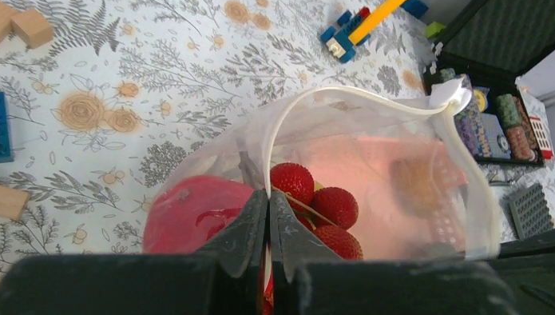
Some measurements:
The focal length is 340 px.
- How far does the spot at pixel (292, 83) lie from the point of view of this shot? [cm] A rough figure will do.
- Depth: 51 cm.
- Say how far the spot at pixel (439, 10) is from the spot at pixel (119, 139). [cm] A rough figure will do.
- Straight line: 71 cm.
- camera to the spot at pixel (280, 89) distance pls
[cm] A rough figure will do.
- Somewhere near 50 cm.
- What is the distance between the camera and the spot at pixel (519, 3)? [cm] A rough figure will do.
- Depth: 61 cm.
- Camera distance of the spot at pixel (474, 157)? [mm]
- Somewhere near 613 mm.
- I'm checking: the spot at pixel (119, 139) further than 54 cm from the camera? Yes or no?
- no
